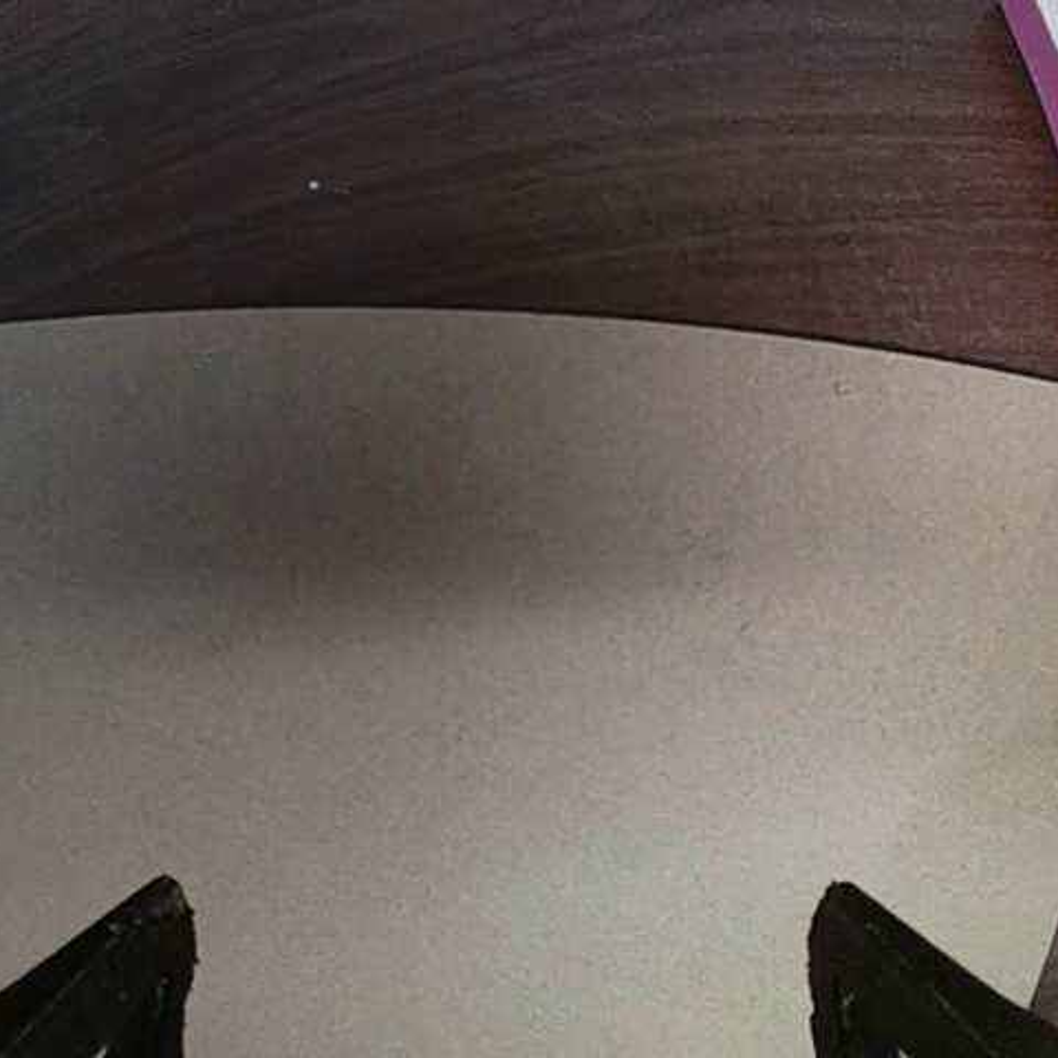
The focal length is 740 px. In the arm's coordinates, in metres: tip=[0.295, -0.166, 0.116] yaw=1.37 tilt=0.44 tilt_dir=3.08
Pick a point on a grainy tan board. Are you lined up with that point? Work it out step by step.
Grainy tan board: pixel (503, 651)
Spot straight below the gripper: (527, 751)
Offset right in the picture ≈ -0.007 m
Offset up in the picture ≈ 0.027 m
Picture right, in the arm's axes = (cos(yaw), sin(yaw)) = (cos(1.37), sin(1.37)) = (0.199, 0.980)
Picture up, in the arm's axes = (-sin(yaw), cos(yaw)) = (-0.980, 0.199)
Move = offset right × picture right + offset up × picture up = -0.007 × (0.199, 0.980) + 0.027 × (-0.980, 0.199) = (-0.028, -0.001) m
Goal = tip + move = (0.295, -0.166) + (-0.028, -0.001) = (0.267, -0.167) m
Length of the move = √((-0.028)² + (-0.001)²) = 0.028 m
Lined up (within 0.02 m)? 0.028 ≥ 0.02, so no
